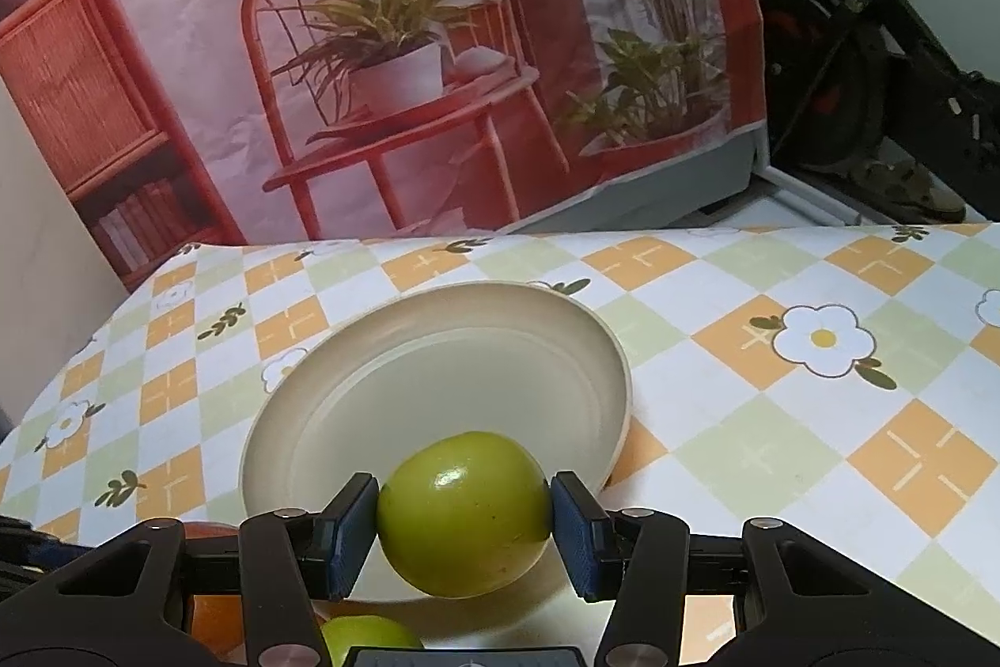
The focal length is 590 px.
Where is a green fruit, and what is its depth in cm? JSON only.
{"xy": [462, 511], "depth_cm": 12.5}
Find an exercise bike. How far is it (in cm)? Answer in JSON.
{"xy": [857, 71], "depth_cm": 84.6}
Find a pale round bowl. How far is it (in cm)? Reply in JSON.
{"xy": [515, 361], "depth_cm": 31.4}
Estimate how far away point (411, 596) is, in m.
0.21
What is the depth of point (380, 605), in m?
0.23
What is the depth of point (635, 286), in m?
0.34
